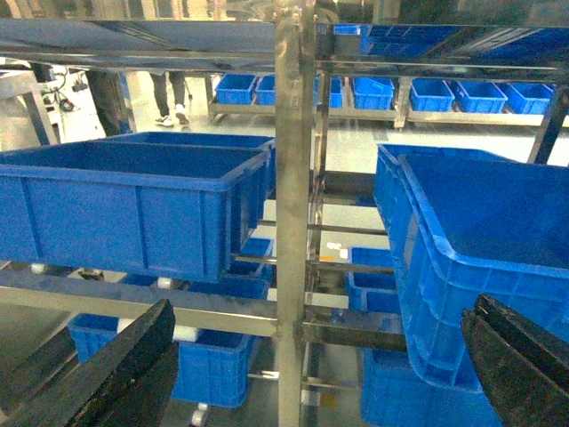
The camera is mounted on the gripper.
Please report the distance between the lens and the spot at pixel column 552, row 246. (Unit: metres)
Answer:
0.70 m
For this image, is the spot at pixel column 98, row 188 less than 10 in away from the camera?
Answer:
nope
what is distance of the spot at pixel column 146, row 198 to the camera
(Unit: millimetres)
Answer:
539 mm
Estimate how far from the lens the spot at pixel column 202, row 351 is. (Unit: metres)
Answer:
0.79 m
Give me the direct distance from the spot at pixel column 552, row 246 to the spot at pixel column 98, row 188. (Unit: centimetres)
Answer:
83 cm
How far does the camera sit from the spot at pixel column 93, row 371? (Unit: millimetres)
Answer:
72 mm
